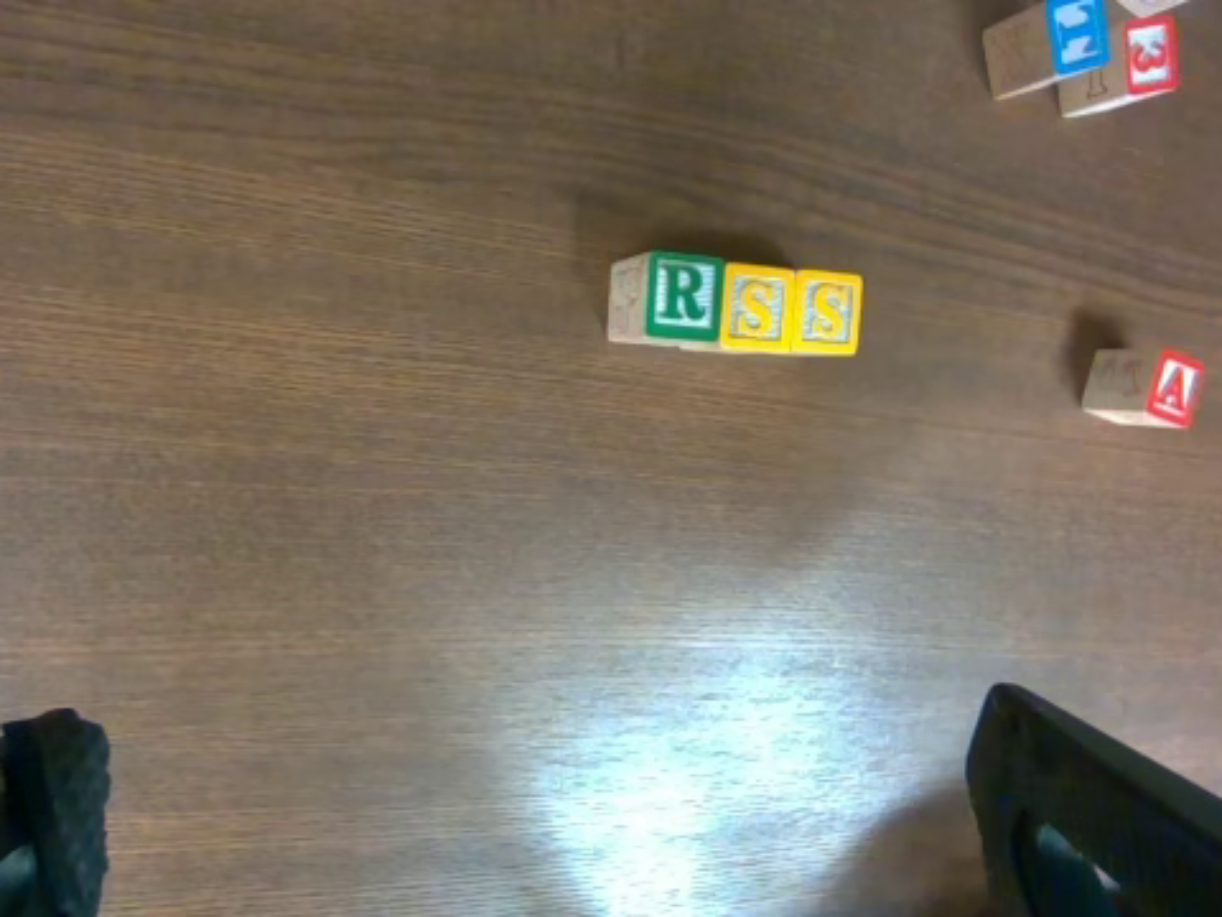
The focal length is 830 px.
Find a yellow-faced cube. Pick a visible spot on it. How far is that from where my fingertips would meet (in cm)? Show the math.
Where the fingertips would meet: pixel (506, 753), depth ≈ 9.5 cm
Yellow-faced cube: pixel (826, 329), depth ≈ 30.9 cm
Ahead = object depth − fingertip depth = 30.9 − 9.5 = 21.4 cm
Right of the fingertips ≈ 11.8 cm
Down from the fingertips ≈ -8.3 cm
Distance = √(ahead² + right² + down²) = √(21.4² + 11.8² + (-8.3)²) = 25.8 cm
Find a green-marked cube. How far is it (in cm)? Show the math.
Position in the image: (683, 276)
Opposite edges: (684, 255), (684, 340)
Span in the image = 340 − 255 = 85 px
True span ≈ 2.9 cm
Distance = focal length × true span / span in the image = 830 × 2.9 / 85 = 28.3 cm
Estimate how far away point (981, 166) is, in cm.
36.3
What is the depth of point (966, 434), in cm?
37.5
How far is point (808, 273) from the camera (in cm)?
30.3
